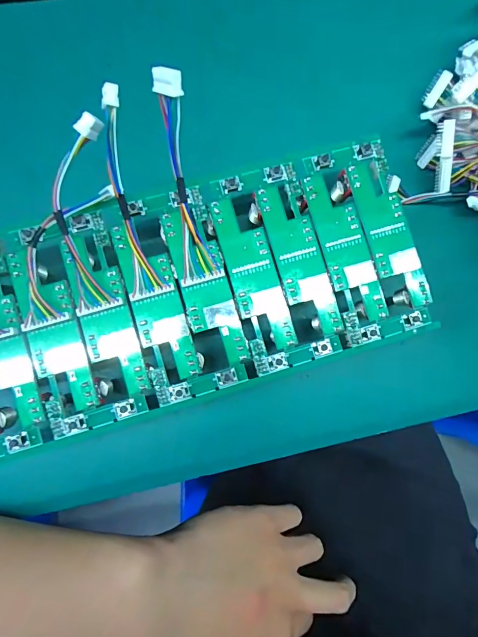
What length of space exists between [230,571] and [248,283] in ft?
0.57

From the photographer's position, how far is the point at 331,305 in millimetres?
193

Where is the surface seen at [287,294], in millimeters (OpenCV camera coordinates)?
(25, -12, 191)

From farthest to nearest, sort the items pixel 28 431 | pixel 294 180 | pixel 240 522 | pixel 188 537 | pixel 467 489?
pixel 467 489 > pixel 240 522 > pixel 188 537 > pixel 294 180 > pixel 28 431

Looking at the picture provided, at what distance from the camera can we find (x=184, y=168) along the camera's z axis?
198mm

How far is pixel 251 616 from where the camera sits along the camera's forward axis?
22.8 centimetres

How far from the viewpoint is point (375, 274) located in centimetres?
19.6

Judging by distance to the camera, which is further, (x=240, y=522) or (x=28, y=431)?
(x=240, y=522)

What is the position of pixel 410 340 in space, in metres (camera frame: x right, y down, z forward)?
(0.108, 0.014, 0.236)

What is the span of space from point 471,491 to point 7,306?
120.7 cm

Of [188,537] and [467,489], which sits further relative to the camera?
[467,489]

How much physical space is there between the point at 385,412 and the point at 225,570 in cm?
13.6

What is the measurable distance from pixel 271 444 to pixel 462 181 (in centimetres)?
20.3

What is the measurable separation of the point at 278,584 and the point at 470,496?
1.03 metres

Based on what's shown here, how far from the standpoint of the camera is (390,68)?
0.26m

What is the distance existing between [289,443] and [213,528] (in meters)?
0.07

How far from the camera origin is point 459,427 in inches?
34.37

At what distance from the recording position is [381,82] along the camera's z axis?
259 millimetres

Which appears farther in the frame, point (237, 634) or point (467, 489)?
point (467, 489)

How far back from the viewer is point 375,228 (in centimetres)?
19.8

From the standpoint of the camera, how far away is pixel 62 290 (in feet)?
0.59

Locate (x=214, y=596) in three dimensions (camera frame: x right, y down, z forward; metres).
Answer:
(-0.014, 0.162, 0.218)

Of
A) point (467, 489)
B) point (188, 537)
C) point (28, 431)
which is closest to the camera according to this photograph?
point (28, 431)
